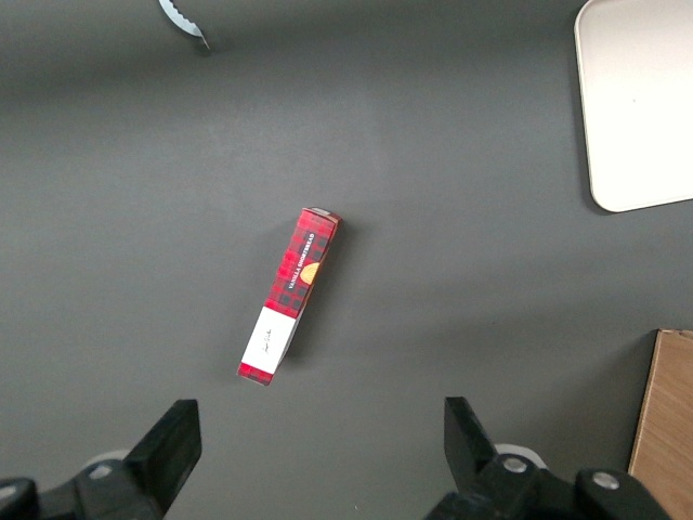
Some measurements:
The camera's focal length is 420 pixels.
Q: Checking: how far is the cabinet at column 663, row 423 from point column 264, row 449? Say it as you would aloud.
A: Fifty-four centimetres
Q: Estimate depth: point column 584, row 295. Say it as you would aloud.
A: Fifty-six centimetres
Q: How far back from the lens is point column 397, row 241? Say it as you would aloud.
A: Fifty-five centimetres
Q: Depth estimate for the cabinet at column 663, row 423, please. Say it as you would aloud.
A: Fifty-four centimetres
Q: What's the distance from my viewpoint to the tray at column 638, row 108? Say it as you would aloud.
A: Fifty-two centimetres
